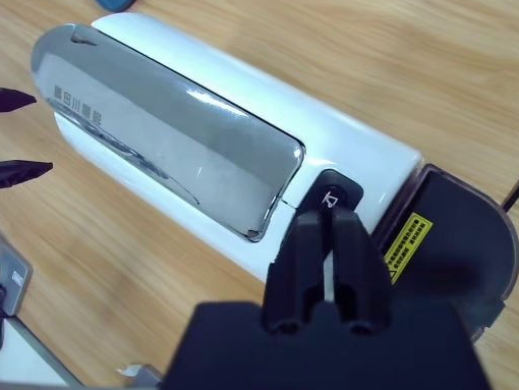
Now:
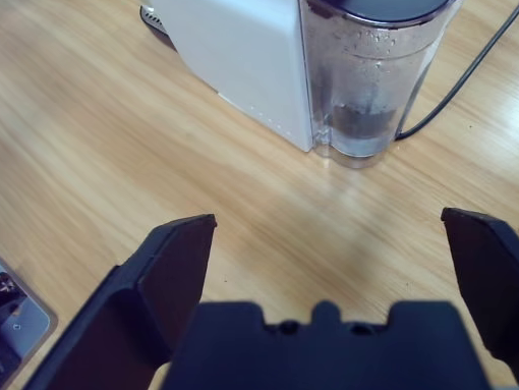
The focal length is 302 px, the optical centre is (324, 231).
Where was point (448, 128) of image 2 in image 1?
hidden
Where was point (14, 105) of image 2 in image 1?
[118, 240]
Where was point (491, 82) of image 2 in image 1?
out of view
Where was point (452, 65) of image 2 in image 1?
[514, 156]
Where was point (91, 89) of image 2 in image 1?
[172, 221]
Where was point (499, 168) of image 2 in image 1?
out of view
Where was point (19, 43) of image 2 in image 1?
[99, 176]
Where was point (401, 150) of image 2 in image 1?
hidden
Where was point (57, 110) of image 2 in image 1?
[152, 243]
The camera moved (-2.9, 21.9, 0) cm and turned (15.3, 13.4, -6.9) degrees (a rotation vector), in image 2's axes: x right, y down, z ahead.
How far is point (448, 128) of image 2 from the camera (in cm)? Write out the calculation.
Match in image 1: hidden, so can't triangulate
Depth by eye ≈ 32.4 cm
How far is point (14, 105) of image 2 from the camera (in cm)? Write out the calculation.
Match in image 1: (118, 240)
Lens distortion: too large to triangulate
Depth by eye ≈ 33.4 cm
